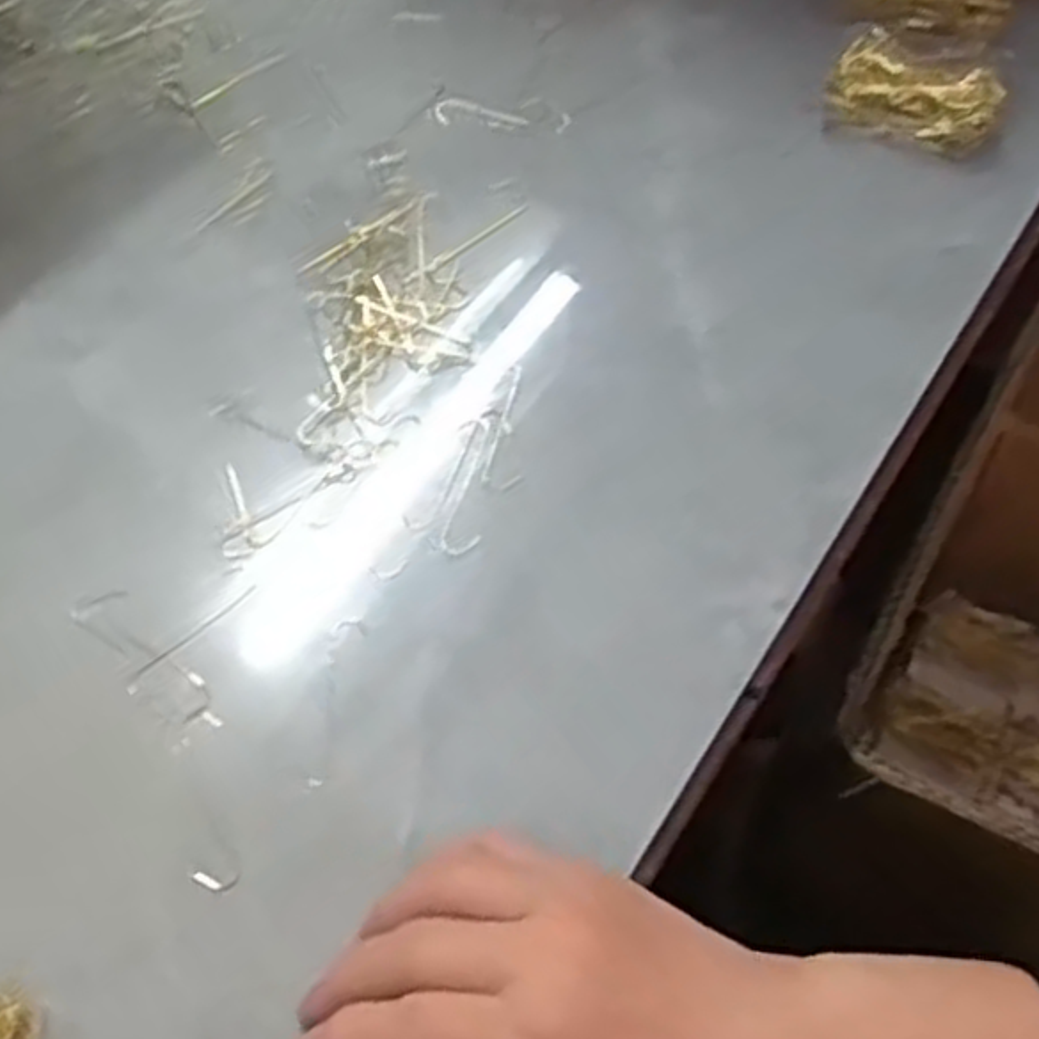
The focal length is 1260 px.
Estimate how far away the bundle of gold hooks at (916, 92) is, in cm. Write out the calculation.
Edges: (831, 68), (998, 124)
Physical span ≈ 7.9 cm
Apparent span = √((998 - 831)² + (124 - 68)²) = 176 px
Depth = focal length · physical span / apparent span = 1260 · 7.9 / 176 = 56.6 cm
